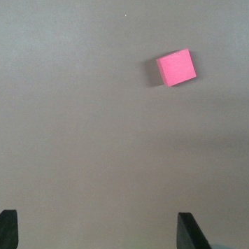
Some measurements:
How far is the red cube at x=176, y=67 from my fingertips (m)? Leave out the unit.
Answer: 0.44
